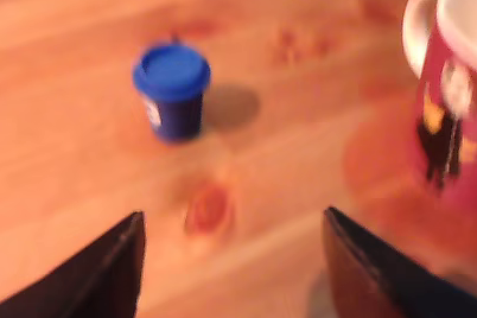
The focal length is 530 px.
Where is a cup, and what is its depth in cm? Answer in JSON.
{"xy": [173, 74], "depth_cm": 24.4}
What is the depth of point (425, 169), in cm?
24.1
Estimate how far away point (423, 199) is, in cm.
24.1
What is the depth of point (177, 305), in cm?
20.7
